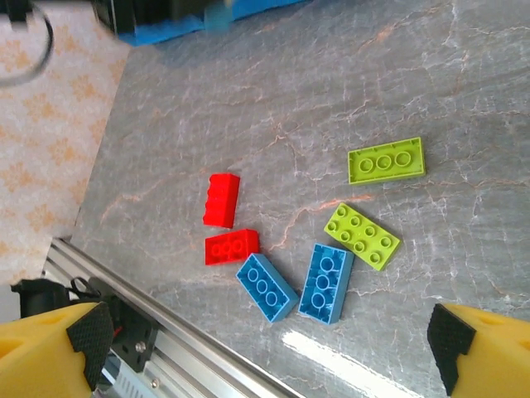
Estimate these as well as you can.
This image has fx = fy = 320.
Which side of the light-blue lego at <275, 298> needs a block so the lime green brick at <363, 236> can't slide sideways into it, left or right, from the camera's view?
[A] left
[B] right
[B] right
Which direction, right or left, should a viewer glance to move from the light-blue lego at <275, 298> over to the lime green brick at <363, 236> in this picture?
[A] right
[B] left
[A] right
